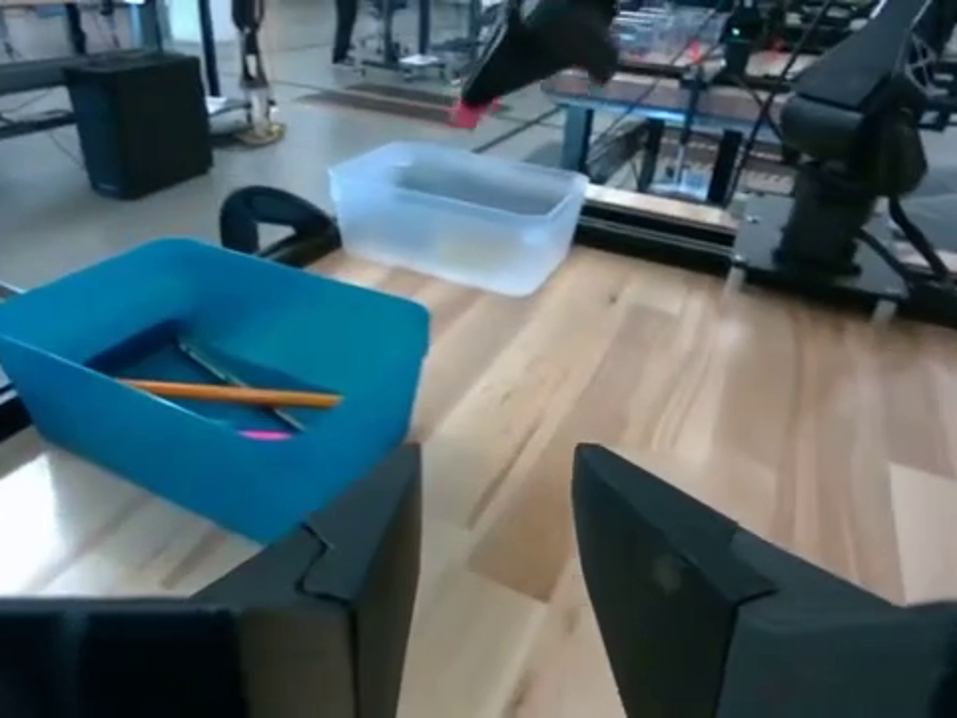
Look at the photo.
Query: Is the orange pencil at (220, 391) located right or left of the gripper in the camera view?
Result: left
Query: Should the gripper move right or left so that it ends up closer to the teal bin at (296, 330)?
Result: left
